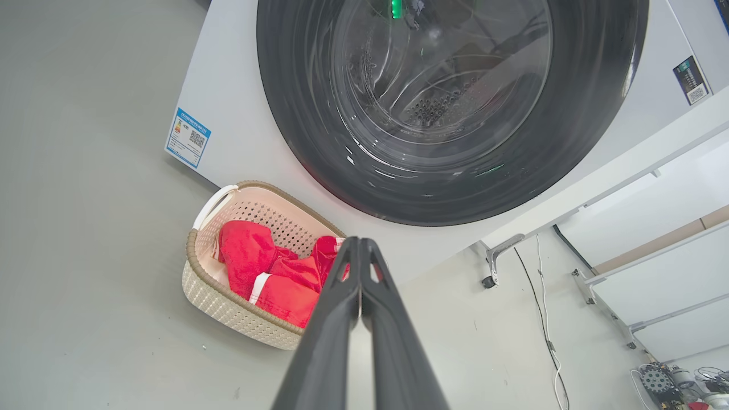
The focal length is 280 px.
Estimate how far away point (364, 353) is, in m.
0.580
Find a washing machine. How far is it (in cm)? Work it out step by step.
Pixel: (424, 111)
Endpoints: (166, 140), (642, 140)
Apparent span = 642 − 166 = 476 px
Physical span ≈ 77.2 cm
Distance = focal length × physical span / apparent span = 280 × 77.2 / 476 = 45.4 cm
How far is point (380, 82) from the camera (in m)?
0.437
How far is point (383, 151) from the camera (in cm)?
46.4
